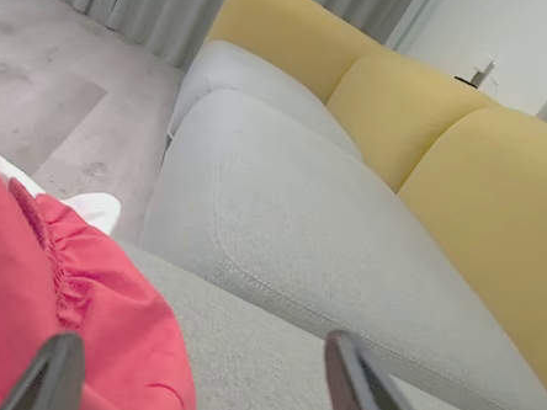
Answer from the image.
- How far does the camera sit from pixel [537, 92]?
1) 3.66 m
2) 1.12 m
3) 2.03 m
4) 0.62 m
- 3
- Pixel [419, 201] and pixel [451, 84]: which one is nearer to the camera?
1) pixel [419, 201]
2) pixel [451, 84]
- 1
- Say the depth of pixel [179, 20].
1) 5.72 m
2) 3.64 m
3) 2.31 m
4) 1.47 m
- 2
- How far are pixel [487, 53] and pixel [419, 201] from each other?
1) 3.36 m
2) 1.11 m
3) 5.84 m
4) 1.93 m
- 2
